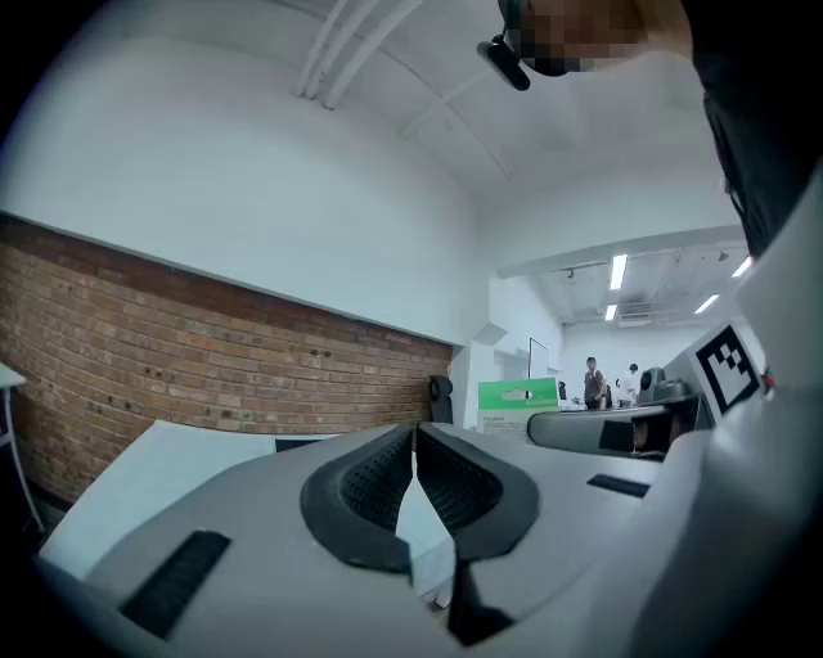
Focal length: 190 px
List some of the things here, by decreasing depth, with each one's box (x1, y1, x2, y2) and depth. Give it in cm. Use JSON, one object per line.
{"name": "black office chair", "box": [430, 375, 453, 424], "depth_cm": 116.5}
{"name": "green and white box", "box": [478, 378, 559, 441], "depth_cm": 15.1}

